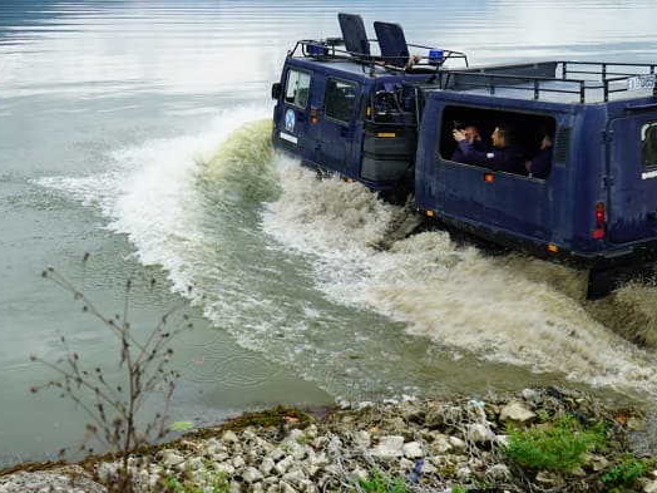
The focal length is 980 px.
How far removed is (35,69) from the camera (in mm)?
36461

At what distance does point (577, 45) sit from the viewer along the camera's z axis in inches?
1723

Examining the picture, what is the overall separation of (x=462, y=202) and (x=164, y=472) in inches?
201

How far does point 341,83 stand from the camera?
12.8m

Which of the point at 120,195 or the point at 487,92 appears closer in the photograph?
the point at 487,92

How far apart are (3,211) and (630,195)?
33.0 ft

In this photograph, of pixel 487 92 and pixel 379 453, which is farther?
pixel 487 92

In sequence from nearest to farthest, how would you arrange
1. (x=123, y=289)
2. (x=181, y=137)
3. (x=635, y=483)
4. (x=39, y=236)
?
(x=635, y=483) → (x=123, y=289) → (x=39, y=236) → (x=181, y=137)

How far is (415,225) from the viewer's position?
11.6 m

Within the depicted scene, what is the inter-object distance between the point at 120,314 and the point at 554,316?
15.0 feet

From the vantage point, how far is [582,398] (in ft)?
25.6

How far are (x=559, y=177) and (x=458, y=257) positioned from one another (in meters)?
2.05

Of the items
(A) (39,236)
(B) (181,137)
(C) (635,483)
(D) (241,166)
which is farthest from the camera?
(B) (181,137)

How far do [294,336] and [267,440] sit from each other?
8.64 ft

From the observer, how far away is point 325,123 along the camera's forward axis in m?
13.2

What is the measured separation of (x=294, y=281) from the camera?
1138 centimetres

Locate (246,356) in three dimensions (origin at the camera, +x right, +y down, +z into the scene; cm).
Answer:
(-78, 104, 922)

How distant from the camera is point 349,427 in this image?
287 inches

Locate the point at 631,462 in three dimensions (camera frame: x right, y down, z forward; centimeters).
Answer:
(203, 145, 657)

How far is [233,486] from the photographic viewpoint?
20.4 ft

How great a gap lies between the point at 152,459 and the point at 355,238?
624cm

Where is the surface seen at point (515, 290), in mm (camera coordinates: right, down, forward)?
(1893, 443, 9880)

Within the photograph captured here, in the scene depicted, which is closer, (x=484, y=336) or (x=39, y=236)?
(x=484, y=336)
